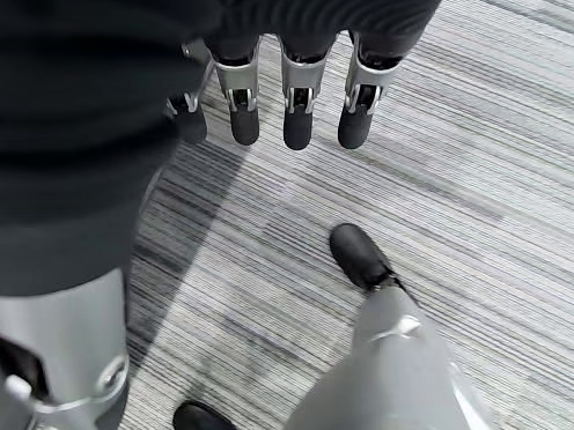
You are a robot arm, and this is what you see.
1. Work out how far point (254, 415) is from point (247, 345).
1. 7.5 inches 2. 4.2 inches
2. 4.2 inches
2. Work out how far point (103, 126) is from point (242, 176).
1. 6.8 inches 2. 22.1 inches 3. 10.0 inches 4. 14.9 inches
2. 22.1 inches
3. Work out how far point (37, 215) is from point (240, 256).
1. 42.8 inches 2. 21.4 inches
2. 21.4 inches
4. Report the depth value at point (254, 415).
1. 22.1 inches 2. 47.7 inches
1. 22.1 inches
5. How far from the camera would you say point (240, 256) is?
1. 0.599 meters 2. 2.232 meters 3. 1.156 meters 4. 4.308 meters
1. 0.599 meters
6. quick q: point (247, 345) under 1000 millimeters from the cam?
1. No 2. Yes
2. Yes
